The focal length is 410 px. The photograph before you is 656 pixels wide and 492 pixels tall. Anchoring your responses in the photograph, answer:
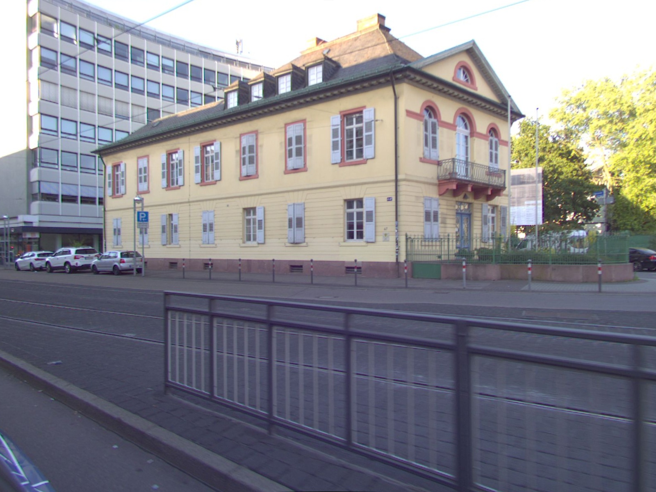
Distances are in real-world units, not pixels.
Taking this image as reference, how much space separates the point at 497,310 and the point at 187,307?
22.9 feet

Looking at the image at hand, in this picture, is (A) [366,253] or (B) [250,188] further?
(B) [250,188]

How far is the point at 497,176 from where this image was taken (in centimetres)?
2281

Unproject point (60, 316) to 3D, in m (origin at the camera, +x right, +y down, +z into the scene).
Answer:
(-5.76, 1.46, 8.85)

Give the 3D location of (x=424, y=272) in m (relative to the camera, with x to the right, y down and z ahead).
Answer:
(4.19, 1.12, 17.59)

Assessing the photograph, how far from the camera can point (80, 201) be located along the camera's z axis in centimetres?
4296

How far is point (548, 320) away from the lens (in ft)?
24.2

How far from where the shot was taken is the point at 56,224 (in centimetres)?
4123

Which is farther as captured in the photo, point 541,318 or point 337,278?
point 337,278

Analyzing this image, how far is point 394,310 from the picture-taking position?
29.4 ft

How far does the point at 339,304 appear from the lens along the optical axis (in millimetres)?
10072

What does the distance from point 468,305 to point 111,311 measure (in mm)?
8105

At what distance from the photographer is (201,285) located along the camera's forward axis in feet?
58.7

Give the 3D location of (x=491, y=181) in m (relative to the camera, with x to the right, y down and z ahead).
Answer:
(8.30, -3.16, 20.71)

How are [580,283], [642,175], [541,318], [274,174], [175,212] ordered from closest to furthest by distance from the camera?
[541,318] < [580,283] < [274,174] < [175,212] < [642,175]

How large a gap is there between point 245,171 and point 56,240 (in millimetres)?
29114

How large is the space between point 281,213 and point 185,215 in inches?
324

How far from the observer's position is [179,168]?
32876 millimetres

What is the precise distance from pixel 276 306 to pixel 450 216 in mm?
12982

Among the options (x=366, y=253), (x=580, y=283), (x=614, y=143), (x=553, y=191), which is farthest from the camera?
(x=553, y=191)

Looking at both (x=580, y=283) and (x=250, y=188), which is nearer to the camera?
(x=580, y=283)

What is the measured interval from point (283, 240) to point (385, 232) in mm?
6049

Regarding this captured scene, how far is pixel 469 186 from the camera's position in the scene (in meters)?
19.6
